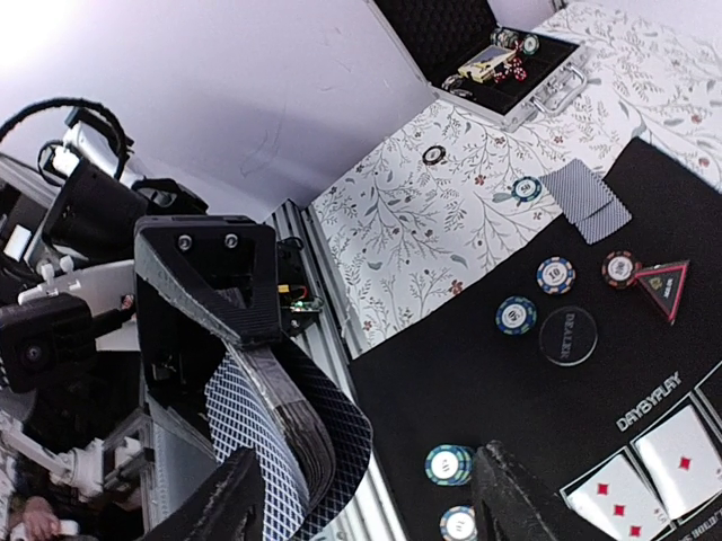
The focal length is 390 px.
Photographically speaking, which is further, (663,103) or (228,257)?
(663,103)

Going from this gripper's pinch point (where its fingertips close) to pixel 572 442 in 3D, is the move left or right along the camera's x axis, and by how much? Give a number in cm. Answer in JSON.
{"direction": "right", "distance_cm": 19.1}

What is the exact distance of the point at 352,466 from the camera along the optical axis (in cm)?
9.8

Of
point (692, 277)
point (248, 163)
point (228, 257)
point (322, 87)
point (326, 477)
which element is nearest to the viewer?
point (326, 477)

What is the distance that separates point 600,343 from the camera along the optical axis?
12.56 inches

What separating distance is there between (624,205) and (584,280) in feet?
0.339

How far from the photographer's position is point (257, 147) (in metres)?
0.687

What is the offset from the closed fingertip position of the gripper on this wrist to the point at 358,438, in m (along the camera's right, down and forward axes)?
(-0.003, -0.006, 0.005)

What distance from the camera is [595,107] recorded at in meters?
0.440

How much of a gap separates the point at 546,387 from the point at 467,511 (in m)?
0.141

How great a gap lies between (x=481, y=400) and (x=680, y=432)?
0.204m

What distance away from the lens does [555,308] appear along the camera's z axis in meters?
0.364

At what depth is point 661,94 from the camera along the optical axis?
0.380m

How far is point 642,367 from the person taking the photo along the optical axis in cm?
28.2

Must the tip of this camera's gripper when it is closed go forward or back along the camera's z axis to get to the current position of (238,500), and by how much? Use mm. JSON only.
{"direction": "back", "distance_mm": 17}

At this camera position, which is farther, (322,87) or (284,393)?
(322,87)

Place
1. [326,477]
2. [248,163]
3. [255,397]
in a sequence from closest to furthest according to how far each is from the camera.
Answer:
1. [326,477]
2. [255,397]
3. [248,163]

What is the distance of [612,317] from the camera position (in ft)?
1.059

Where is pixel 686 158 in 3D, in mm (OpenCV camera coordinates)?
(384, -131, 331)

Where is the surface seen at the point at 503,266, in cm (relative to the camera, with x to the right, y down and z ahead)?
(16.2, -0.2, 42.5)

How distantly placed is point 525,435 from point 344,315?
0.977ft

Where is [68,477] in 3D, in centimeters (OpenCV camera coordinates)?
(-75.6, 53.6, 68.1)

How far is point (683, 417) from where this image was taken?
0.235 meters

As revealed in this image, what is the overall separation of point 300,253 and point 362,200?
14.3cm

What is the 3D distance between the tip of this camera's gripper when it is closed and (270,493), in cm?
3.5

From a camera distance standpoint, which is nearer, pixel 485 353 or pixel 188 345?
pixel 188 345

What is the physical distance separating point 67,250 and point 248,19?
50.9 centimetres
